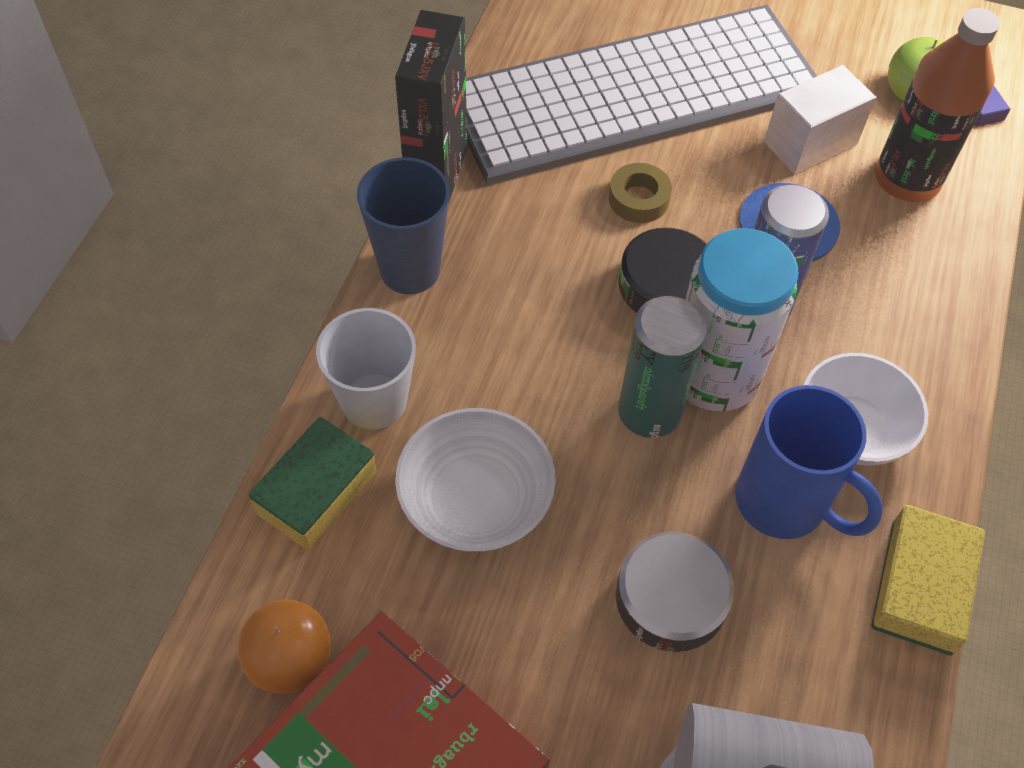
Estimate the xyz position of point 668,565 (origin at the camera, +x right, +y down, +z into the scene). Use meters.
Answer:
(0.116, 0.135, 0.858)

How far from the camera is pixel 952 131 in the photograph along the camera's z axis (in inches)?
39.82

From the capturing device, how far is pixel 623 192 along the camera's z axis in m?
1.066

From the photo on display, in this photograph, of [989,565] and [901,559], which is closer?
[901,559]

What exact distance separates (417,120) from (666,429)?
33.4cm

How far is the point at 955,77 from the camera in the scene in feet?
3.188

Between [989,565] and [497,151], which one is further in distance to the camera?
[989,565]

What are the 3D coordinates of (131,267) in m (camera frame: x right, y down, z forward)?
(-0.710, -0.217, 2.158)

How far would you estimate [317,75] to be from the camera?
2.427m

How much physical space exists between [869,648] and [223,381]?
4.649 feet

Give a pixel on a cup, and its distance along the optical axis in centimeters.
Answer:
[405, 205], 100.6 centimeters

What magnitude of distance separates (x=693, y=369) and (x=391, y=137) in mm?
1589

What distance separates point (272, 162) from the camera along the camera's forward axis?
2300 mm

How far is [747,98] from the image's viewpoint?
3.731ft

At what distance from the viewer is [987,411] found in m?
0.974

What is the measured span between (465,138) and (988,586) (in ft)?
4.103

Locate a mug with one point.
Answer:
[810, 443]

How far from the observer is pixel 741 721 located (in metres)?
0.697

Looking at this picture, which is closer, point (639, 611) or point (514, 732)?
point (514, 732)
